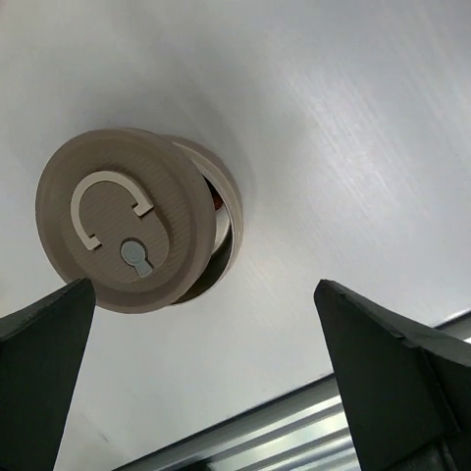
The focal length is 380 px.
- the grey-brown lid at (123, 200) depth from viewpoint: 9.0 inches
- left or right the grey-brown lid at (123, 200): left
